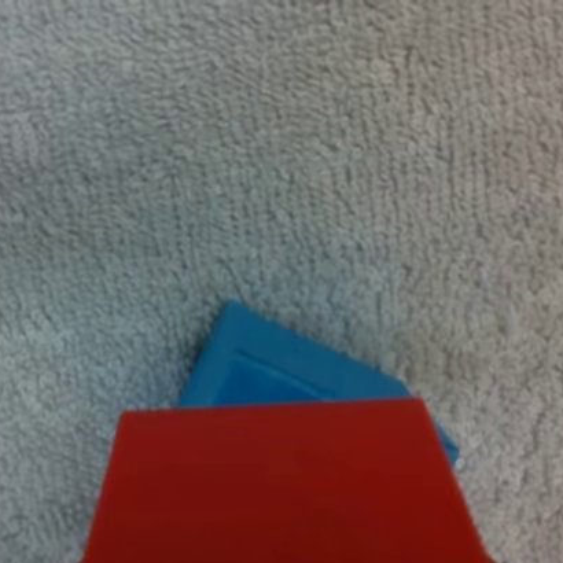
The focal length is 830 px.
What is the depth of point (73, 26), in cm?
14.1
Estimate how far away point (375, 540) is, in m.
0.095
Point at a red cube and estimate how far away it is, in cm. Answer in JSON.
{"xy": [297, 532], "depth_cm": 9.5}
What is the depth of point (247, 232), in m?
0.155
